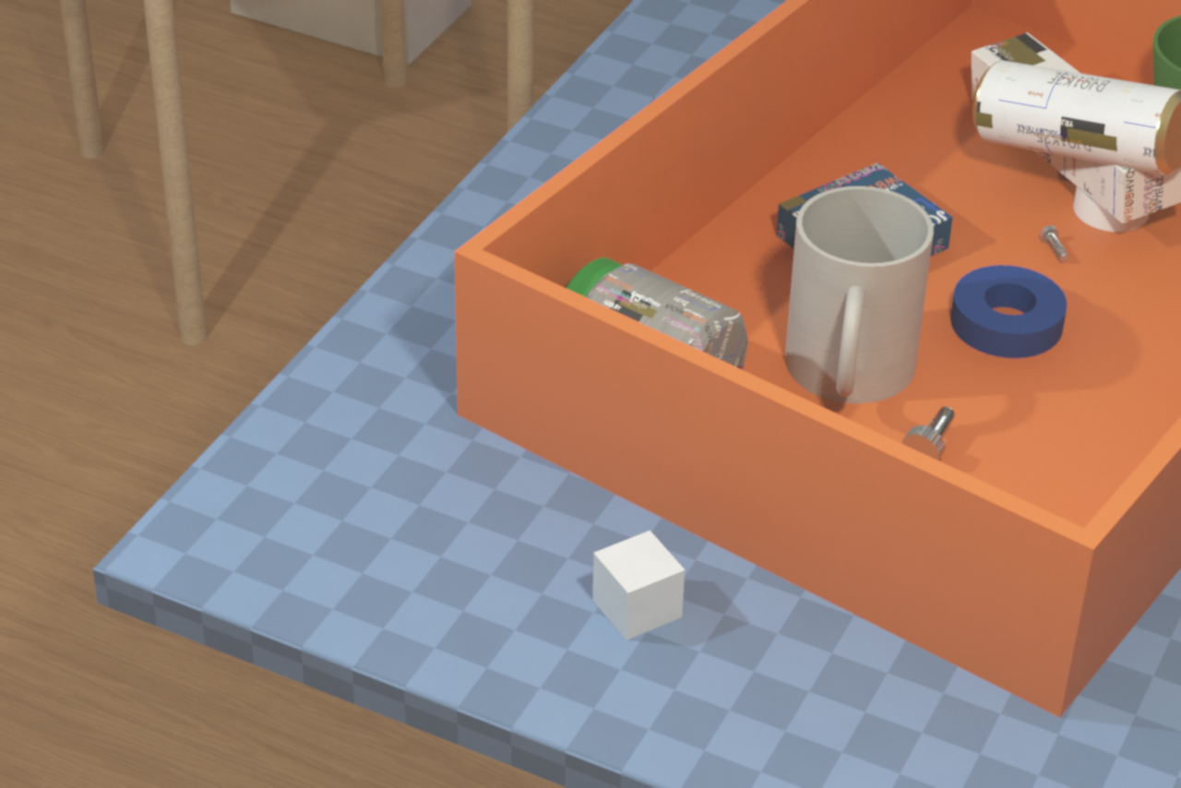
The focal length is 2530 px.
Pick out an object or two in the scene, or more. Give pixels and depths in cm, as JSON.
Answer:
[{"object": "mug", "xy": [855, 303], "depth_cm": 143.2}]

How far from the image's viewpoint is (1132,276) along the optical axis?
160.3 cm

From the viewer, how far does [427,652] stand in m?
1.34

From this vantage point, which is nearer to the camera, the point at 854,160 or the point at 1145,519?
the point at 1145,519

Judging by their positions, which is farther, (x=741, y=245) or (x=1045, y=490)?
(x=741, y=245)

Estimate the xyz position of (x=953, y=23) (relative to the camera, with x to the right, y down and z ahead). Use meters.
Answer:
(0.264, -0.269, 1.834)

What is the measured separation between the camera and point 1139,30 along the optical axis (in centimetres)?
177.6

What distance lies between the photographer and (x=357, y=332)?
1.55 meters

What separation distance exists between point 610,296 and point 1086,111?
1.126 ft

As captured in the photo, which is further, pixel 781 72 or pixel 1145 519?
pixel 781 72

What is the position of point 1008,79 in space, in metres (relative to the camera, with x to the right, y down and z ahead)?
(0.266, -0.200, 1.612)

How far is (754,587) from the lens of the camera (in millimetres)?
1384

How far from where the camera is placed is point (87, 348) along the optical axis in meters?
2.67

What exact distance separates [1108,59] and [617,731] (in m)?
0.74

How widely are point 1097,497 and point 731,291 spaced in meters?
0.28

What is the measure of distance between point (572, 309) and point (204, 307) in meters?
1.41

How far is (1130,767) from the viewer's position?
128.8 cm

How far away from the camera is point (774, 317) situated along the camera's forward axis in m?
1.56
